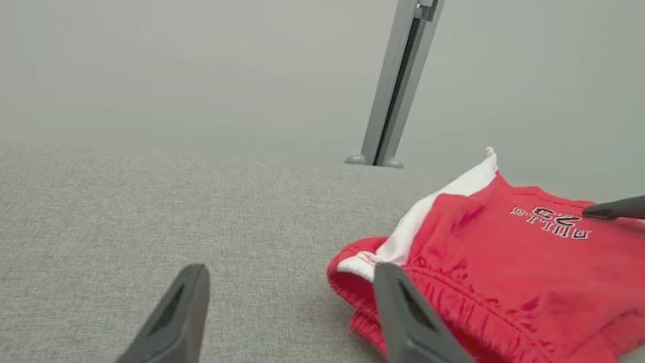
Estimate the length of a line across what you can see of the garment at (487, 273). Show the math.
Real size ≈ 12.7 cm
Edges: (399, 222), (624, 353)
Size in the image = √((624 − 399)² + (353 − 222)²) = 260 px
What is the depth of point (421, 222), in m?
0.212
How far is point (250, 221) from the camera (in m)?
0.292
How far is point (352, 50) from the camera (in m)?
0.641
